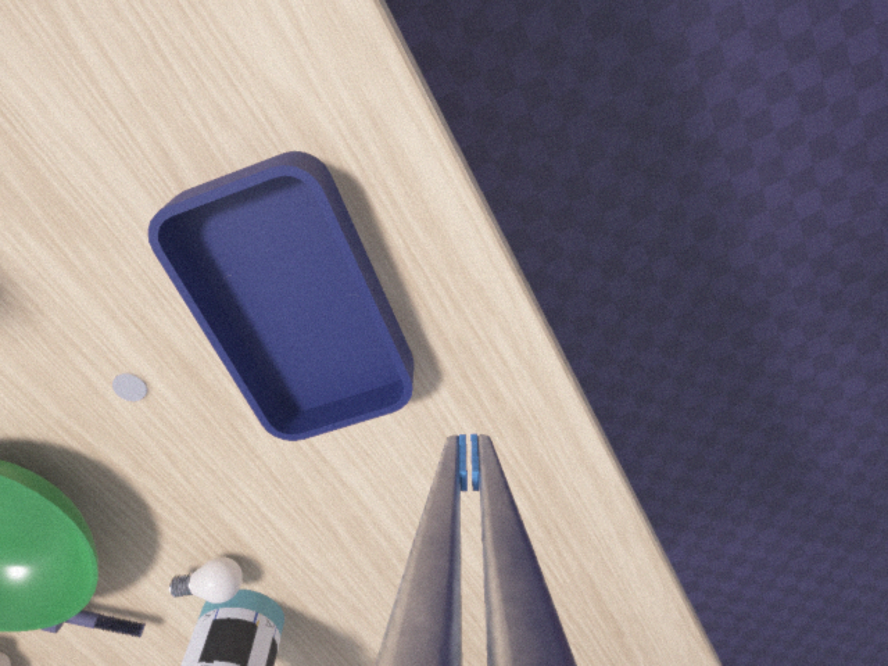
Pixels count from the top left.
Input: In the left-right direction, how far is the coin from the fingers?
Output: 18.2cm to the left
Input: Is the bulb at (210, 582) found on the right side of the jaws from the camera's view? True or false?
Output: false
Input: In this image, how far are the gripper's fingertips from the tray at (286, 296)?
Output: 19.4cm
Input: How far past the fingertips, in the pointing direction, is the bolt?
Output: 14.0cm
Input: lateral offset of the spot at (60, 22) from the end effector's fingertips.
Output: 16.8cm to the left
